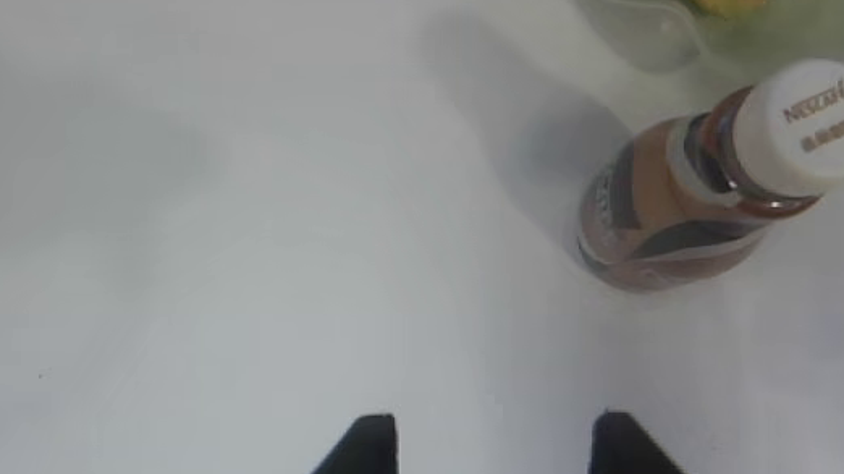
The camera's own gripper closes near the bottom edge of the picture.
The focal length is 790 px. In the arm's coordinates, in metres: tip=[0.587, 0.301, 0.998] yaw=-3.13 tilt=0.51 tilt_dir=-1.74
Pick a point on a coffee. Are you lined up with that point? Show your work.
Coffee: pixel (721, 173)
Spot straight below the gripper: (432, 403)
Gap right in the image ≈ 0.073 m
Gap up in the image ≈ 0.070 m
Image right, in the arm's axes = (cos(yaw), sin(yaw)) = (cos(-3.13), sin(-3.13)) = (-1.000, -0.012)
Image up, in the arm's axes = (-sin(yaw), cos(yaw)) = (0.012, -1.000)
Move = gap right · image right + gap up · image up = 0.073 · (-1.000, -0.012) + 0.070 · (0.012, -1.000) = (-0.072, -0.071) m
Goal = tip + move = (0.587, 0.301) + (-0.072, -0.071) = (0.515, 0.230) m
Distance to move = √((-0.072)² + (-0.071)²) = 0.101 m
Lined up (within 0.02 m)? 0.101 ≥ 0.02, so no
